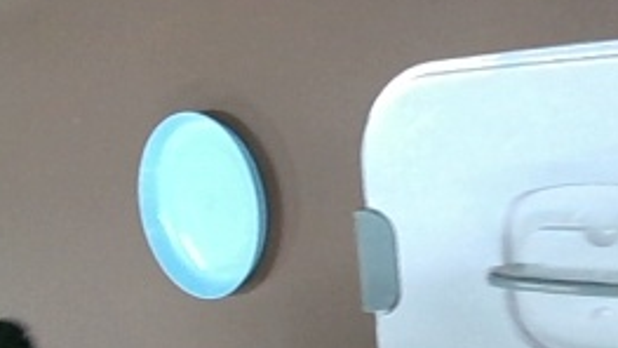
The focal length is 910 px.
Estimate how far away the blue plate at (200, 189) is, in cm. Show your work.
True size ~ 18.4 cm
Edge pixels: (203, 114), (203, 297)
Apparent size = 297 - 114 = 183 px
Distance from the camera = focal length * true size / apparent size = 910 * 18.4 / 183 = 91.5 cm
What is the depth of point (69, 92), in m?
1.040
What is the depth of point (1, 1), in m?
1.111
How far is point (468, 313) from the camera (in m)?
0.533
